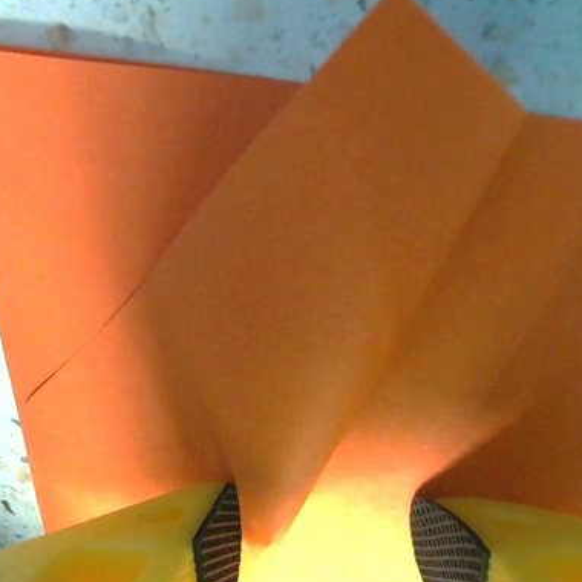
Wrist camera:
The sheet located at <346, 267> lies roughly 1.7 in from the fingertips.
